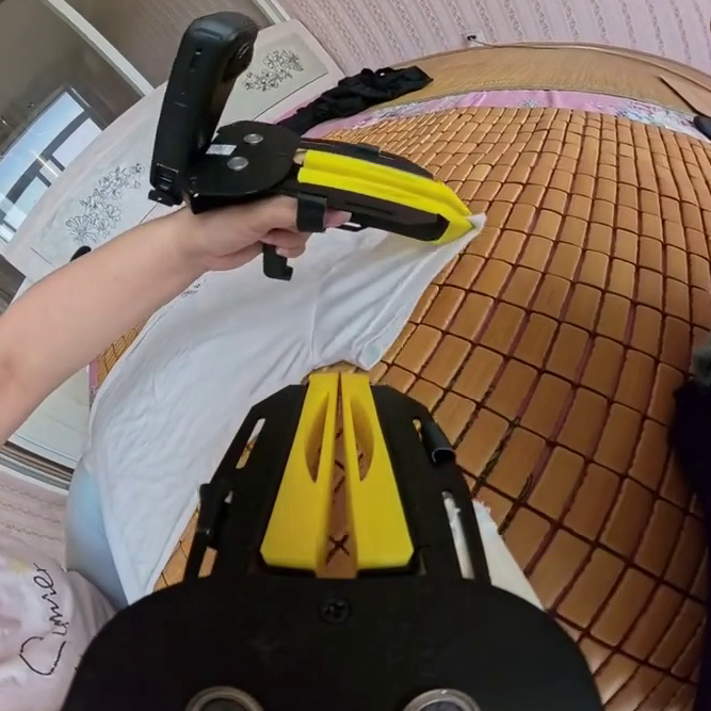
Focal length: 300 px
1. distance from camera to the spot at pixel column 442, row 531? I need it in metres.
0.060 metres
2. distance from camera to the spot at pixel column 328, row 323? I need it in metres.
0.269 metres
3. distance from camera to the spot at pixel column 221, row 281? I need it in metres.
0.431 metres
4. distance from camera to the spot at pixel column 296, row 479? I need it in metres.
0.072 metres
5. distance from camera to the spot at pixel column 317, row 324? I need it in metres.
0.277 metres
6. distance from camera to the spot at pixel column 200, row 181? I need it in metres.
0.140 metres
